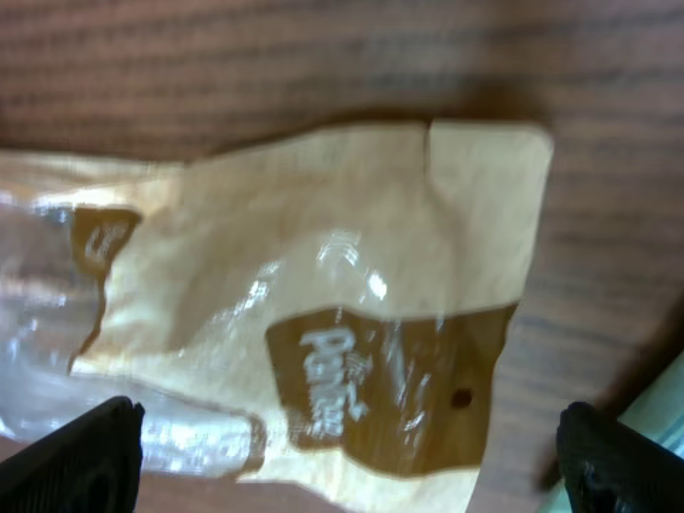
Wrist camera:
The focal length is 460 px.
From the camera's point of view, which is nearer: pixel (499,335) or pixel (465,460)?
pixel (499,335)
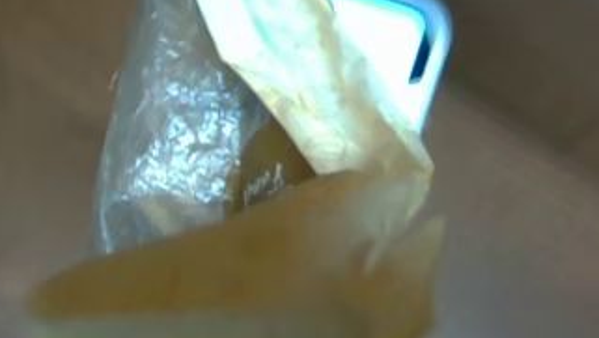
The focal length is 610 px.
From the camera's point of view, which is nearer: pixel (53,234) or pixel (441,127)?
pixel (53,234)
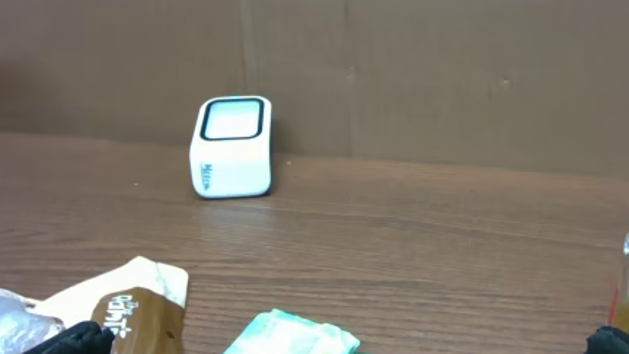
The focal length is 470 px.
From the camera's point of view, which is nearer: pixel (313,32) or pixel (15,244)?
pixel (15,244)
